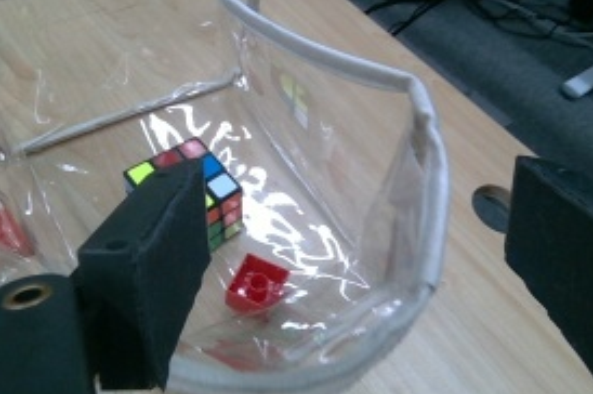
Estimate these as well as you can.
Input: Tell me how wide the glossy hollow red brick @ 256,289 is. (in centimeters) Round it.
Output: 3 cm.
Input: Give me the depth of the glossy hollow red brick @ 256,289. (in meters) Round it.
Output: 0.31 m.
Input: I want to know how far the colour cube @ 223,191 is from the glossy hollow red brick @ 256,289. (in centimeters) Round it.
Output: 7 cm.
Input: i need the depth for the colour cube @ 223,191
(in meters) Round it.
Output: 0.30 m.
